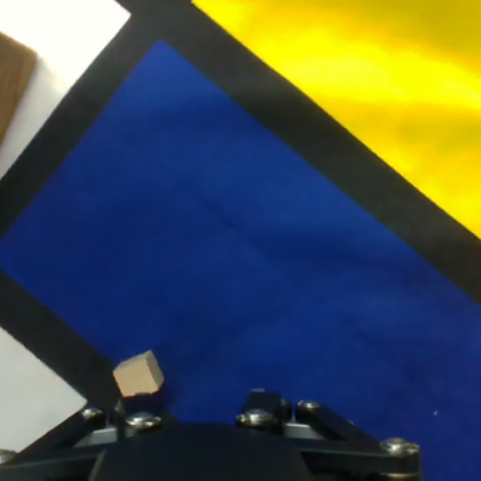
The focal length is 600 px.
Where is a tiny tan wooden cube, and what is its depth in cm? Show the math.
Position in the image: (139, 376)
Endpoints: (118, 386), (160, 368)
Span in the image = √((160 - 118)² + (386 - 368)²) = 46 px
Actual span ≈ 2.5 cm
Distance from the camera = focal length · actual span / span in the image = 600 · 2.5 / 46 = 32.6 cm
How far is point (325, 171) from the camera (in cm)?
33.2
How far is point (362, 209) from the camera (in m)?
0.33
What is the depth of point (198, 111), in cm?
33.3
